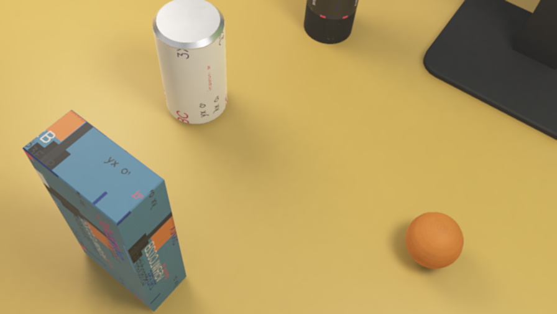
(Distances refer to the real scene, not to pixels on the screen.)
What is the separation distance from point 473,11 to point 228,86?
0.329 meters

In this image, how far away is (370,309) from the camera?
0.498 metres

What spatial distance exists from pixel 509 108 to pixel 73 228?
471mm

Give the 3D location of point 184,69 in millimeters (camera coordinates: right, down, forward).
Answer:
(-88, -82, 519)

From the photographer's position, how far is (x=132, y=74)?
629 mm

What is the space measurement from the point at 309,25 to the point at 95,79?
25.5cm

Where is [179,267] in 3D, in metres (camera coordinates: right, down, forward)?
(-0.085, 0.094, 0.475)

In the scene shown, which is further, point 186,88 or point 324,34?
point 324,34

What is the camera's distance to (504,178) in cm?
58.2

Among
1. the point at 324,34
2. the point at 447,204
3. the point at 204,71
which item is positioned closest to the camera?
the point at 204,71

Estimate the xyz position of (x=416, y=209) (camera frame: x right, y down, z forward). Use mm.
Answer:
(138, 52, 556)

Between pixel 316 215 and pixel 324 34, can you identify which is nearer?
pixel 316 215

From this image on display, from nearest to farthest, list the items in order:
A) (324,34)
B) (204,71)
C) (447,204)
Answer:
(204,71) → (447,204) → (324,34)

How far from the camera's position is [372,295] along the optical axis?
1.658 feet

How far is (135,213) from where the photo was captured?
13.86 inches

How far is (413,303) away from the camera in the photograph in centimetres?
50.3

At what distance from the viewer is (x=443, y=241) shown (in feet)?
1.590

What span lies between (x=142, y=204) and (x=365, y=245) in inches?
9.94

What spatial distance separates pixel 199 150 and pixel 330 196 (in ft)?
0.473

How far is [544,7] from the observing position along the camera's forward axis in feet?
2.000

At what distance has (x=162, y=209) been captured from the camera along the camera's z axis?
1.253 ft

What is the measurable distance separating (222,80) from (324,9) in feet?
0.512

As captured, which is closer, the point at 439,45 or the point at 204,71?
the point at 204,71
